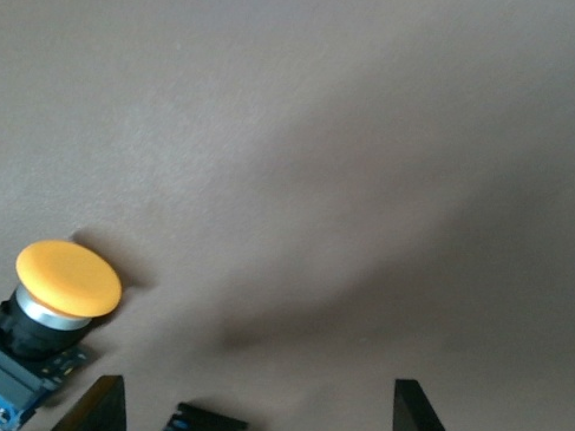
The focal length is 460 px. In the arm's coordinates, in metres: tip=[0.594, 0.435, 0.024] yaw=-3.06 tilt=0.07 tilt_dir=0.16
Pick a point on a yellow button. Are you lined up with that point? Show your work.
Yellow button: at (37, 320)
Going straight down, the gripper lands at: (271, 358)
Gap right in the image ≈ -0.071 m
Gap up in the image ≈ 0.031 m
Image right, in the arm's axes = (cos(yaw), sin(yaw)) = (cos(-3.06), sin(-3.06)) = (-0.997, -0.082)
Image up, in the arm's axes = (-sin(yaw), cos(yaw)) = (0.082, -0.997)
Move = gap right × image right + gap up × image up = -0.071 × (-0.997, -0.082) + 0.031 × (0.082, -0.997) = (0.073, -0.025) m
New position = tip + move = (0.594, 0.435) + (0.073, -0.025) = (0.667, 0.410) m
Distance to move = √(0.073² + (-0.025)²) = 0.077 m
Lined up (within 0.02 m)? 0.077 ≥ 0.02, so no
